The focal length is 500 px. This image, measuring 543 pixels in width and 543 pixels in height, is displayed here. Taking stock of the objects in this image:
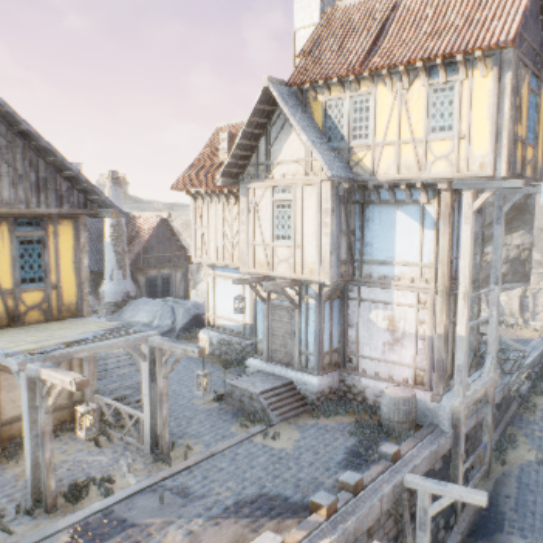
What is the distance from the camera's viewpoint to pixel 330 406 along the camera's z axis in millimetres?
14937

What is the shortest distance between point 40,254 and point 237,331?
29.0 ft

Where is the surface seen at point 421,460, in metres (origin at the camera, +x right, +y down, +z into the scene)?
(3.70, 4.60, 11.72)

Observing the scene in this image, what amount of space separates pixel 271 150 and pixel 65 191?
6200mm

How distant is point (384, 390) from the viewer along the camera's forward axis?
534 inches

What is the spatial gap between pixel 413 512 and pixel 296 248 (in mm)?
8016

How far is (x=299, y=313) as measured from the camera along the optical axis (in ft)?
51.2

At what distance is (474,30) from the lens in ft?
38.7

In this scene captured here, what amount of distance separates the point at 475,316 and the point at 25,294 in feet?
42.4

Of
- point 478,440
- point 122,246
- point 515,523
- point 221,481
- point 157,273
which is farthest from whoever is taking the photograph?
point 157,273

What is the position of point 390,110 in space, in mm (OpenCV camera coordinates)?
(3314, -4421, 13305)

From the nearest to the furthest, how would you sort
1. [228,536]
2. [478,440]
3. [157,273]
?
[228,536], [478,440], [157,273]

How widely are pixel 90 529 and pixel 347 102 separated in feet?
39.7

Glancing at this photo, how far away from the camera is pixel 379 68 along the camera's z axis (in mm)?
13008

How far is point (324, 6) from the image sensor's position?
55.0 ft

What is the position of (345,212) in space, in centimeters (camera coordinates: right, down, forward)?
(228, -177, 1465)

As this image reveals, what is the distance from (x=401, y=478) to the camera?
10.9 meters

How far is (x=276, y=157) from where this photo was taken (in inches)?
631

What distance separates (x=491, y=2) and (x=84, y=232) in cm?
1245

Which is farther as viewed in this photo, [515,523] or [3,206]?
[515,523]

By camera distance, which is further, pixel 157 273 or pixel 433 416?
pixel 157 273

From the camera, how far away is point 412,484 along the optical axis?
10726 mm

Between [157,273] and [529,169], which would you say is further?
[157,273]
